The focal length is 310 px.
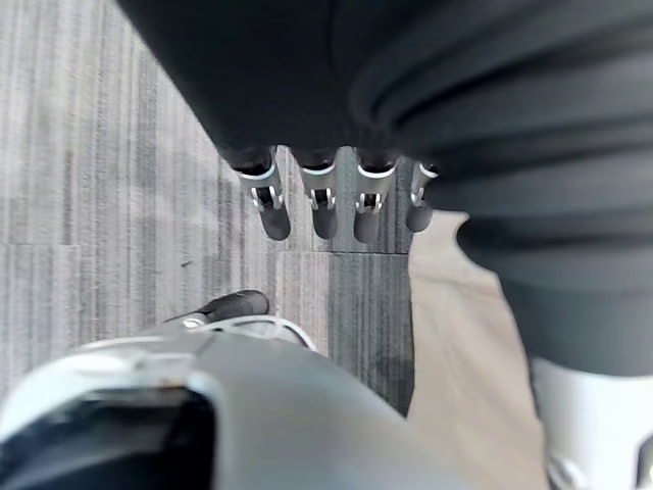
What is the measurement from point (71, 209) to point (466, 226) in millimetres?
605

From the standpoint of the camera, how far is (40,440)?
0.114m

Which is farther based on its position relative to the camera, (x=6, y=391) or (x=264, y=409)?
(x=6, y=391)

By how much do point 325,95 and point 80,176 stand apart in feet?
1.900

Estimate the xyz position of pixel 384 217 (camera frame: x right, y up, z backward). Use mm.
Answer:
(97, 72, -605)

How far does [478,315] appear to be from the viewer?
323 millimetres

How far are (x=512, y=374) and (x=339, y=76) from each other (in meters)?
0.313

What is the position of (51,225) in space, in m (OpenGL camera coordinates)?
(-0.436, 0.046, -0.475)

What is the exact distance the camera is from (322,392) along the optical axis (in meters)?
0.116

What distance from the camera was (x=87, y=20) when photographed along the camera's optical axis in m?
0.484

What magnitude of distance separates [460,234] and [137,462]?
0.140 metres

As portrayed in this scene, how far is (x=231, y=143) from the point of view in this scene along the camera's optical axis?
9.7 cm

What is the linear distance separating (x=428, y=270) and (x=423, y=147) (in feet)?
1.139

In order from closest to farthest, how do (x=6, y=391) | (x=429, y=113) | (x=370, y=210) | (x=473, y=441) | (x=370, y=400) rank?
(x=429, y=113) < (x=370, y=400) < (x=370, y=210) < (x=473, y=441) < (x=6, y=391)

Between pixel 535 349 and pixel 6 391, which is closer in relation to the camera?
pixel 535 349

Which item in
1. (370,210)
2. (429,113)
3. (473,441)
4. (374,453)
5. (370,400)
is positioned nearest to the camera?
(429,113)

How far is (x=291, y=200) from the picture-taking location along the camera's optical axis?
0.564m

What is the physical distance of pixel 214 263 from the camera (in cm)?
53.4

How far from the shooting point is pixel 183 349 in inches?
5.82

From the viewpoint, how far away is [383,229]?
606 mm

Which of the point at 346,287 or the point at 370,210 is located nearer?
the point at 370,210

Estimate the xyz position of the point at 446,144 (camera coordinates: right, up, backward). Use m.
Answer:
(0.022, 0.022, -0.061)

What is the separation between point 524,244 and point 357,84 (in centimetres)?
4.7
